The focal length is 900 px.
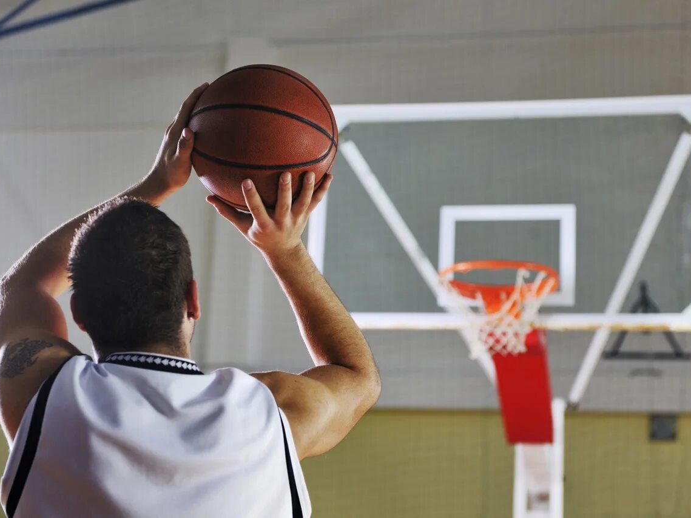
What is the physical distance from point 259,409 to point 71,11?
6.95m

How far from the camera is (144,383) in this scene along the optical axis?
119cm

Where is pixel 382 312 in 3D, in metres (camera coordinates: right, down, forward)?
(0.24, 0.34, 5.73)

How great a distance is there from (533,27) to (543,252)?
2.07 m

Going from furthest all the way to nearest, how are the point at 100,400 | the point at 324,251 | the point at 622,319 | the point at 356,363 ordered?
the point at 324,251 > the point at 622,319 > the point at 356,363 > the point at 100,400

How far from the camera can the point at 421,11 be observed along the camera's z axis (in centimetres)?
723

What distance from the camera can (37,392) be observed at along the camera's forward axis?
1204 millimetres

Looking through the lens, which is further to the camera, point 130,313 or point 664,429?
point 664,429

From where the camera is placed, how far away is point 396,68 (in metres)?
7.15

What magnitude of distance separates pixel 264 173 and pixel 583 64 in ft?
18.7

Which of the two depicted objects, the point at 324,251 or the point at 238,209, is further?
the point at 324,251

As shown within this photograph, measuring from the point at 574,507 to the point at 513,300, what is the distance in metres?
2.38

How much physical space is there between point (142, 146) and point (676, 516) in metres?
4.96

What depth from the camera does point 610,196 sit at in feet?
20.4

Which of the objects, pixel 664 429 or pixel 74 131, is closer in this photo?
pixel 664 429

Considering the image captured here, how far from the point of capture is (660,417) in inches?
244

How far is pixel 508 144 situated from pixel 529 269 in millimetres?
1715

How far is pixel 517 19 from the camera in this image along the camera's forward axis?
7.03 meters

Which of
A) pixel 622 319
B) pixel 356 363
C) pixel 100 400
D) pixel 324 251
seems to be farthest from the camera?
pixel 324 251

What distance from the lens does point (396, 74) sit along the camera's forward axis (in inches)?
281

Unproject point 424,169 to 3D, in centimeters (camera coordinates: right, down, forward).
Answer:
(54, -61, 611)

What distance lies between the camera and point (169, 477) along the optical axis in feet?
3.77

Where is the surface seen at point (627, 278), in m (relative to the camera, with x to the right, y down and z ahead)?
(1.75, 0.12, 5.53)
